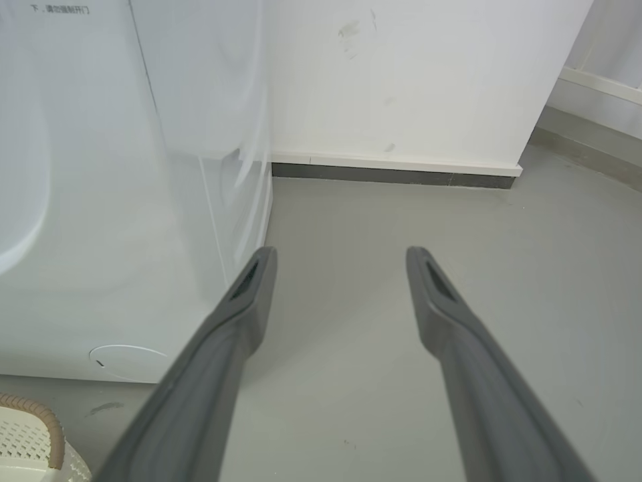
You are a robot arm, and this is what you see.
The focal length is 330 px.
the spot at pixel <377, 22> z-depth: 0.688 metres
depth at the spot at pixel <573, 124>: 1.170 metres
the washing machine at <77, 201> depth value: 0.250 metres
